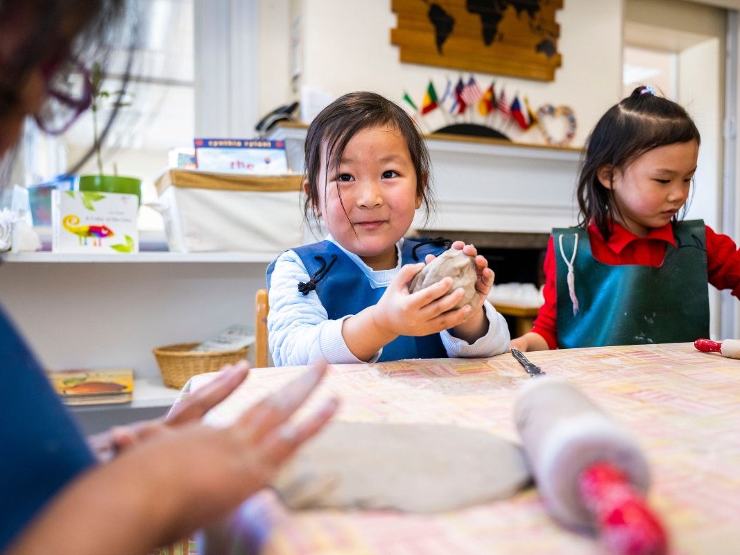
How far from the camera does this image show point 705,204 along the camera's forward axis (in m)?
3.60

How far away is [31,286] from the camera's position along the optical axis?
1981 millimetres

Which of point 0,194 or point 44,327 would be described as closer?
point 0,194

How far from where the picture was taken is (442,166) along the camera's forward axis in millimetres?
2487

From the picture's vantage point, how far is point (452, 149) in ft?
8.06

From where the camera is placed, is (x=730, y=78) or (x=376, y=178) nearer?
(x=376, y=178)

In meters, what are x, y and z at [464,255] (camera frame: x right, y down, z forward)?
(0.11, -0.03, 0.74)

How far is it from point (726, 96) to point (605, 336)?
9.70 feet

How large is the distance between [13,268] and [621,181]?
1.81 metres

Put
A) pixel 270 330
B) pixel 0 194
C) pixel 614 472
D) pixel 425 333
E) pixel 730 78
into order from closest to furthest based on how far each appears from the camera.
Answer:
pixel 614 472, pixel 0 194, pixel 425 333, pixel 270 330, pixel 730 78

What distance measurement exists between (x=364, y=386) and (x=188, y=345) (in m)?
1.58

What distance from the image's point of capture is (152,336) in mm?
2119

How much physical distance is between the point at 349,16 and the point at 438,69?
43 cm

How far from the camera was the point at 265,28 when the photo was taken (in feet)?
7.99

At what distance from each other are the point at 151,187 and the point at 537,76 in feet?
15.6

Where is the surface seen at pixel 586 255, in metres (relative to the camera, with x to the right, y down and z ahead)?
(0.47, -0.05, 1.33)

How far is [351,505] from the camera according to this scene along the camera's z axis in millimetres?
342

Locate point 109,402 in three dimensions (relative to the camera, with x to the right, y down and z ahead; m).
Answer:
(-0.75, 0.36, 1.75)

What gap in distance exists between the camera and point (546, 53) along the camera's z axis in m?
2.69

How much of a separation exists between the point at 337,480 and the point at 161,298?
74.5 inches

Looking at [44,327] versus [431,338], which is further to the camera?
[44,327]

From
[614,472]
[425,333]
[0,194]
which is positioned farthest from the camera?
[425,333]

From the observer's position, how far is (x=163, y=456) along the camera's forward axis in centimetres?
33
